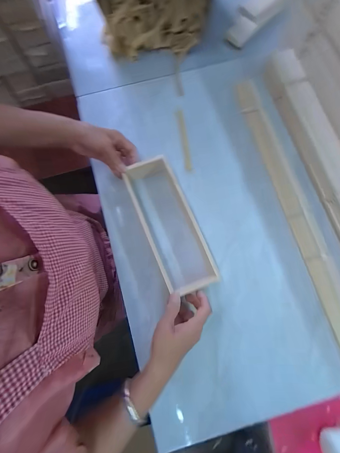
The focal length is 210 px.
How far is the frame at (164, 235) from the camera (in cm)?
44.3
